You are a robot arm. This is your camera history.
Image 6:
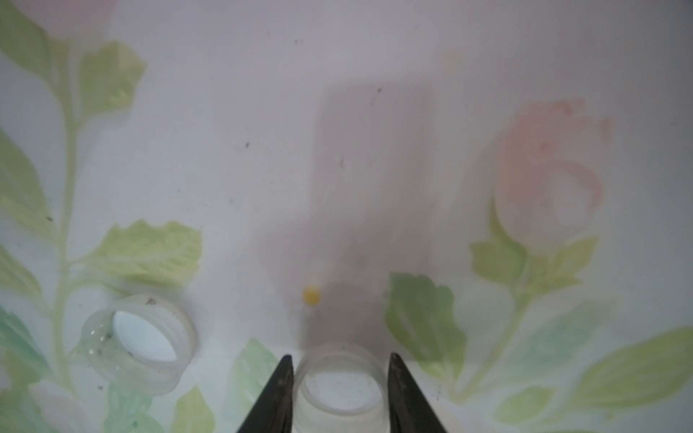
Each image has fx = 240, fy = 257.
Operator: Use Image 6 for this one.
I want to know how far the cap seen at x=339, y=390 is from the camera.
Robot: Estimated at 10 cm.
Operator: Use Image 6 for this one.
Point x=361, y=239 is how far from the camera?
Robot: Its depth is about 9 cm.
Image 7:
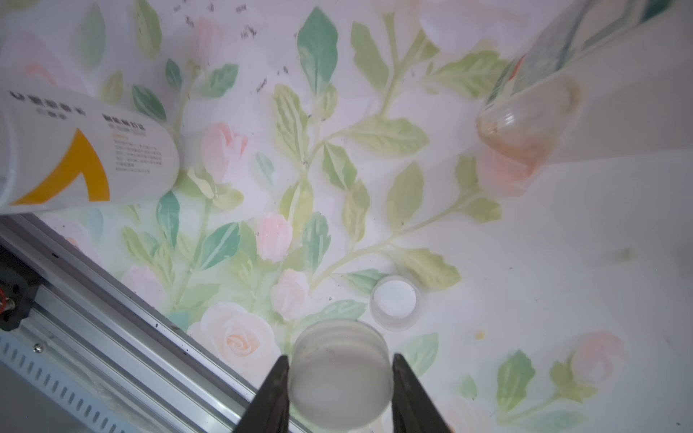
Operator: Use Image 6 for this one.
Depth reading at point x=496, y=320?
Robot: 9 cm from the camera.
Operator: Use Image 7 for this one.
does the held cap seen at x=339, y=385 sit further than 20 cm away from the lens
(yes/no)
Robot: no
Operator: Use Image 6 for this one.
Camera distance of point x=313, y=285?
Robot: About 9 cm.
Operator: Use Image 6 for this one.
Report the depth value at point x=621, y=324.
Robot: About 9 cm.
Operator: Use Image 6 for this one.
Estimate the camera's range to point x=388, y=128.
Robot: It's 7 cm away.
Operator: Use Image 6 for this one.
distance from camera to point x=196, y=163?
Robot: Roughly 8 cm.
